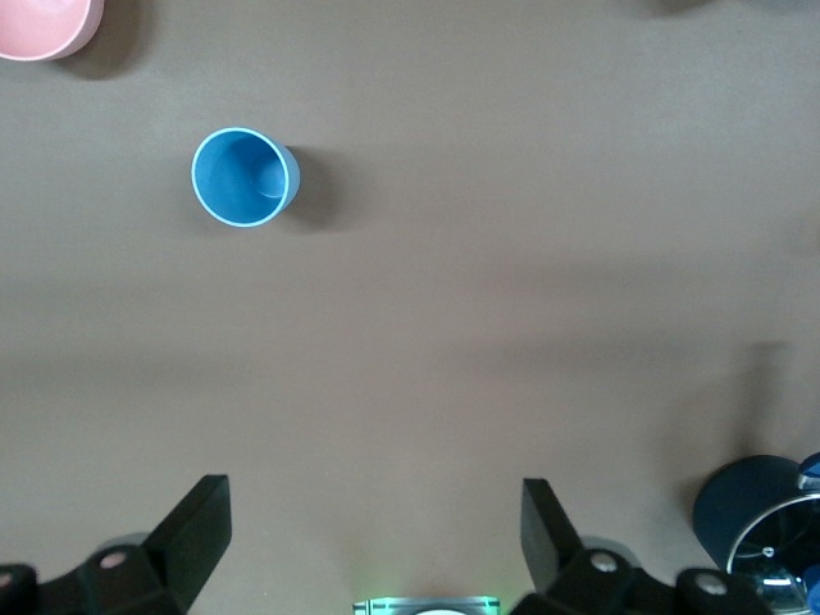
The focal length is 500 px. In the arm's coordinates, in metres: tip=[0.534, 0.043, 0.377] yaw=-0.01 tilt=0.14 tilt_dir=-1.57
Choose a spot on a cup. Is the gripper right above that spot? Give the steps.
Cup: at (244, 172)
Where the gripper would land: (399, 274)
Gap right in the picture ≈ -0.151 m
Gap up in the picture ≈ 0.107 m
Picture right, in the arm's axes = (cos(yaw), sin(yaw)) = (cos(-0.01), sin(-0.01)) = (1.000, -0.010)
Picture up, in the arm's axes = (-sin(yaw), cos(yaw)) = (0.010, 1.000)
Move = gap right × picture right + gap up × picture up = -0.151 × (1.000, -0.010) + 0.107 × (0.010, 1.000) = (-0.150, 0.109) m
Goal = tip + move = (0.534, 0.043) + (-0.150, 0.109) = (0.384, 0.152) m
Distance to move = √((-0.150)² + 0.109²) = 0.185 m
Lined up (within 0.02 m)? 0.185 ≥ 0.02, so no
